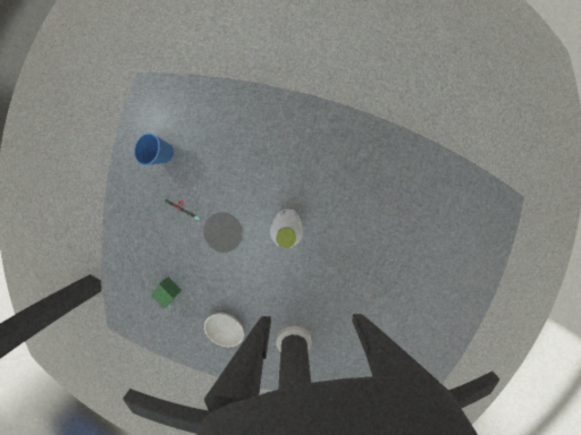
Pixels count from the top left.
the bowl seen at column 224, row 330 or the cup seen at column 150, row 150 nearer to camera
the cup
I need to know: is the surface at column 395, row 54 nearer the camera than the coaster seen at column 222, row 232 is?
no
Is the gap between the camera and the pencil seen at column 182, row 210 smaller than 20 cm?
no
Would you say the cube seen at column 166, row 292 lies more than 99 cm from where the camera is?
no
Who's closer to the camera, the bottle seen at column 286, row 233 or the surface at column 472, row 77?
the bottle seen at column 286, row 233
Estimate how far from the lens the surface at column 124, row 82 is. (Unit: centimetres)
126.6 cm
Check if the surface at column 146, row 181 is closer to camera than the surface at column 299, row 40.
yes
